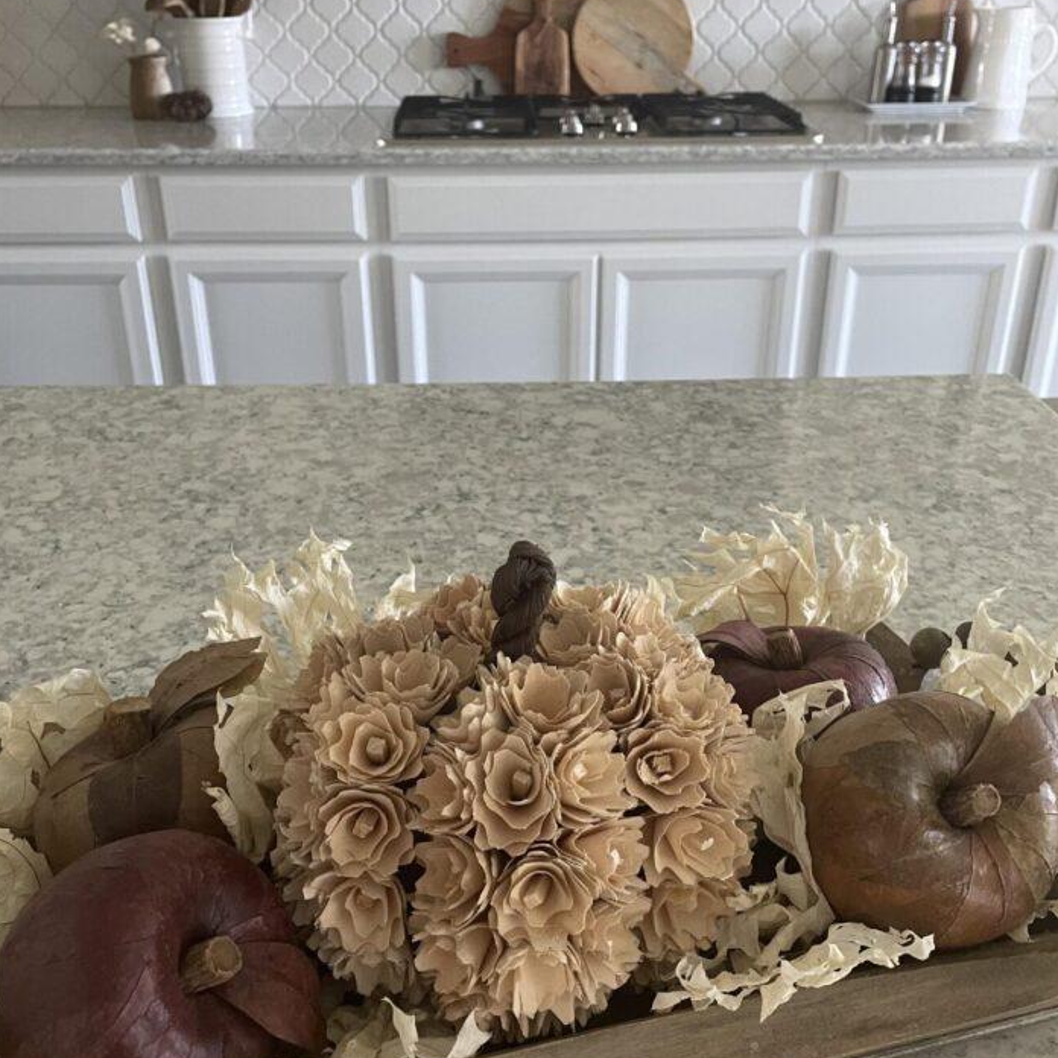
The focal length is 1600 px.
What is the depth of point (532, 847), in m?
1.318
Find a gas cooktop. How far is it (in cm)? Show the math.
Position in the image: (596, 117)
Endpoints: (394, 120), (798, 117)
Size in pixels = √((798 − 394)² + (120 − 117)²) = 404 px
True size ≈ 85.4 cm
Distance = focal length × true size / size in pixels = 1600 × 85.4 / 404 = 338.2 cm
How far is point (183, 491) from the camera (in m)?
1.920
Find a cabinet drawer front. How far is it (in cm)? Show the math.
Position in the image: (599, 205)
Endpoints: (391, 209), (807, 202)
Size in pixels = √((807 − 391)² + (209 − 202)²) = 416 px
True size ≈ 84.2 cm
Distance = focal length × true size / size in pixels = 1600 × 84.2 / 416 = 323.8 cm
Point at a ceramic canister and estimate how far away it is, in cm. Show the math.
Position in the image: (215, 60)
Endpoints: (195, 15), (240, 117)
Size in pixels = √((240 − 195)² + (117 − 15)²) = 111 px
True size ≈ 24.1 cm
Distance = focal length × true size / size in pixels = 1600 × 24.1 / 111 = 347.4 cm
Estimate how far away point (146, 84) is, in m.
3.458
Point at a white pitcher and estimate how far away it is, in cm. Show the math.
Position in the image: (1007, 57)
Endpoints: (988, 108), (1026, 5)
Size in pixels = √((1026 − 988)² + (108 − 5)²) = 110 px
True size ≈ 24.3 cm
Distance = focal length × true size / size in pixels = 1600 × 24.3 / 110 = 353.5 cm
